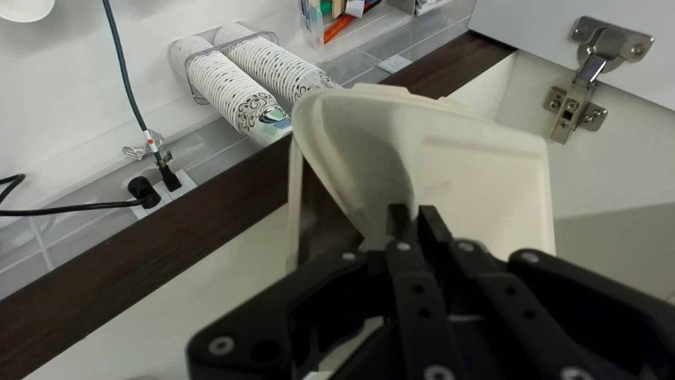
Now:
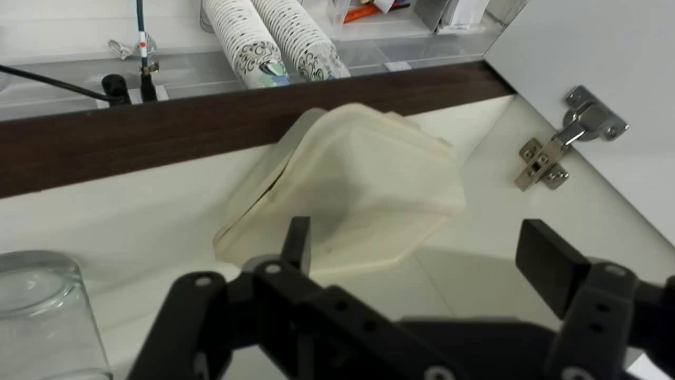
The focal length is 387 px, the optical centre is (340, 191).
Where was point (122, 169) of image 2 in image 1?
[152, 285]
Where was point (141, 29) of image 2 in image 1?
[144, 129]
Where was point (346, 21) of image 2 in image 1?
[326, 41]
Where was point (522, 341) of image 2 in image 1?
on the gripper
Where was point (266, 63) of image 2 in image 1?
[264, 113]
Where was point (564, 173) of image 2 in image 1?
[601, 110]
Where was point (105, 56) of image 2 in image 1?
[125, 162]
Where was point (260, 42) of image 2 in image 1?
[252, 96]
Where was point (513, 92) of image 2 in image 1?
[513, 49]
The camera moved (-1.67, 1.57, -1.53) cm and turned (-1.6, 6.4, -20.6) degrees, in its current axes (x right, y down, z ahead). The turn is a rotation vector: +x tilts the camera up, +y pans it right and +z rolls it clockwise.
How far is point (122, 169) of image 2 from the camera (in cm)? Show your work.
Same point in image 1: (152, 285)
Lens distortion: small
Without the rotation = (152, 285) rotated by (1.6, -6.4, 20.6) degrees = (76, 195)
Shift in x = 76 − 122 = -46 px
Pixels from centre = 76 − 340 = -264 px
Depth = (focal length × move right − pixels from centre × move ahead) ÷ shift = (387 × (-1.67) − (-264) × (-1.53)) ÷ (-46) = (-646.29 − 403.92) ÷ (-46) = -1050.21 ÷ (-46) = 22.8 cm
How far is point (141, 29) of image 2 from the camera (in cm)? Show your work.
Same point in image 1: (144, 129)
Lens distortion: small
Without the rotation = (144, 129) rotated by (1.6, -6.4, 20.6) degrees = (125, 36)
Shift in x = 125 − 141 = -16 px
Pixels from centre = 125 − 340 = -215 px
Depth = (focal length × move right − pixels from centre × move ahead) ÷ shift = (387 × (-1.67) − (-215) × (-1.53)) ÷ (-16) = (-646.29 − 328.95) ÷ (-16) = -975.24 ÷ (-16) = 61.0 cm
